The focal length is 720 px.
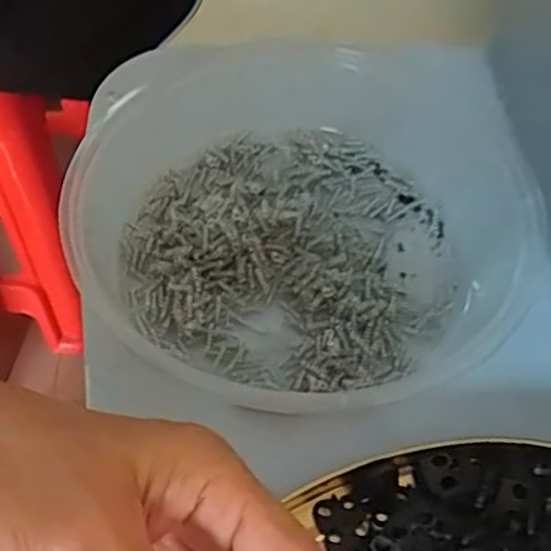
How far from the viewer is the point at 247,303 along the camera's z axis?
0.32 meters

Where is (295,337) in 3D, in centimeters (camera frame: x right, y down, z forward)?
(0.8, 2.7, 31.2)

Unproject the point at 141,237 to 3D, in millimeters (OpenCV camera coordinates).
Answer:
(-62, -17, 333)

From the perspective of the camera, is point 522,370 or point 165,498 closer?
point 165,498

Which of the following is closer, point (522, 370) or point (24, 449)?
point (24, 449)

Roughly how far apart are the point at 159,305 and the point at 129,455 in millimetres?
127

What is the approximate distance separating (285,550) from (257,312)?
141 millimetres

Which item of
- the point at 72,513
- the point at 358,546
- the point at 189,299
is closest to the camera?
the point at 72,513

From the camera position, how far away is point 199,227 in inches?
12.68

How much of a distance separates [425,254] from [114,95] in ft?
0.62

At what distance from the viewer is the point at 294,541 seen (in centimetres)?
19.2

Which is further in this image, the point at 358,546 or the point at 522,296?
the point at 522,296

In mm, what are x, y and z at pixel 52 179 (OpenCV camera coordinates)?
(-288, -123, 919)

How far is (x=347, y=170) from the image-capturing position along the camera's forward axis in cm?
36.3

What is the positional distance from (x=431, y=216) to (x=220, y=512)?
0.21 m

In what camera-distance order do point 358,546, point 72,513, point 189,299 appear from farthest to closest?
point 189,299, point 358,546, point 72,513

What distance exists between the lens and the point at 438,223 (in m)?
0.35

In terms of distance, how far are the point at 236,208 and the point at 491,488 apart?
0.16 meters

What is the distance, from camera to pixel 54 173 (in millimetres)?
913

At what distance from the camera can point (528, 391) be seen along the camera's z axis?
1.005 feet

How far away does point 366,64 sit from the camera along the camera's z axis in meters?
0.38

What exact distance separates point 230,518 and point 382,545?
85 millimetres

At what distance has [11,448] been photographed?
18.8 centimetres
